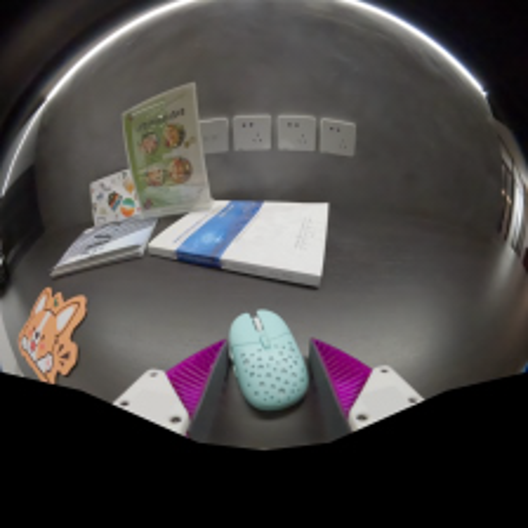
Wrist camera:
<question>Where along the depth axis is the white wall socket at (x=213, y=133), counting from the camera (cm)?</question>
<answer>Its depth is about 41 centimetres.</answer>
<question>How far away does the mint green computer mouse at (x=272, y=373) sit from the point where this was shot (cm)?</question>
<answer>That's 14 centimetres.</answer>
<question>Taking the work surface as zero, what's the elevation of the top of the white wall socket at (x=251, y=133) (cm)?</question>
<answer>It reaches 22 centimetres.</answer>
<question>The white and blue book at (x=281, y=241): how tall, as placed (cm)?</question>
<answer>It stands 3 centimetres high.</answer>
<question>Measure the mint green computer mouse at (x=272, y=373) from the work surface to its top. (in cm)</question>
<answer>Its top is 4 centimetres up.</answer>
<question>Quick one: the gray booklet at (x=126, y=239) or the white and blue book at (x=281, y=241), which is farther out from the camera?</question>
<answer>The gray booklet lies farther out.</answer>
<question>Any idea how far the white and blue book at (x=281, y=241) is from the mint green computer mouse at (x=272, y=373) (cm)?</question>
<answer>Roughly 22 centimetres.</answer>
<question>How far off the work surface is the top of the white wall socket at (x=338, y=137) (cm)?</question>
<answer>Its top is 22 centimetres up.</answer>
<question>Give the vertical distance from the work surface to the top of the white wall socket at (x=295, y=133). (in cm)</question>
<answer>It reaches 22 centimetres.</answer>
